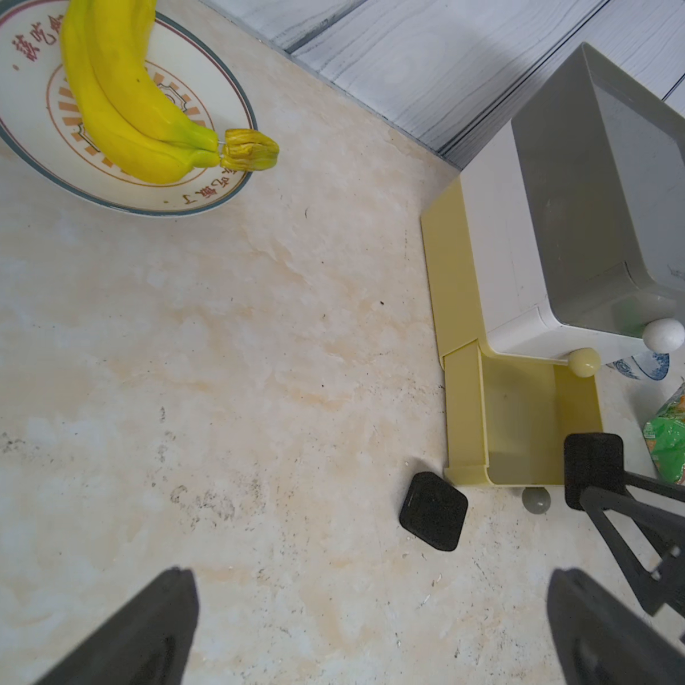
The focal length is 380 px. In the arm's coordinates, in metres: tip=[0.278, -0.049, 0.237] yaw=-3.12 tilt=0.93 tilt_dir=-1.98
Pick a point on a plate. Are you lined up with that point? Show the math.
Plate: pixel (18, 77)
Spot straight below the gripper: (209, 533)
Gap right in the image ≈ -0.178 m
Gap up in the image ≈ 0.300 m
Image right, in the arm's axes = (cos(yaw), sin(yaw)) = (cos(-3.12), sin(-3.12)) = (-1.000, -0.022)
Image up, in the arm's axes = (-sin(yaw), cos(yaw)) = (0.022, -1.000)
Move = gap right × image right + gap up × image up = -0.178 × (-1.000, -0.022) + 0.300 × (0.022, -1.000) = (0.185, -0.296) m
Goal = tip + move = (0.278, -0.049) + (0.185, -0.296) = (0.463, -0.345) m
Length of the move = √(0.185² + (-0.296)²) = 0.349 m
Lined up (within 0.02 m)? 0.349 ≥ 0.02, so no
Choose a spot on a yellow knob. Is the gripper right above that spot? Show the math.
Yellow knob: pixel (585, 360)
Spot straight below the gripper: (209, 533)
Gap right in the image ≈ 0.291 m
Gap up in the image ≈ 0.136 m
Image right, in the arm's axes = (cos(yaw), sin(yaw)) = (cos(-3.12), sin(-3.12)) = (-1.000, -0.022)
Image up, in the arm's axes = (-sin(yaw), cos(yaw)) = (0.022, -1.000)
Move = gap right × image right + gap up × image up = 0.291 × (-1.000, -0.022) + 0.136 × (0.022, -1.000) = (-0.288, -0.142) m
Goal = tip + move = (0.278, -0.049) + (-0.288, -0.142) = (-0.010, -0.191) m
Length of the move = √((-0.288)² + (-0.142)²) = 0.321 m
Lined up (within 0.02 m)? 0.321 ≥ 0.02, so no
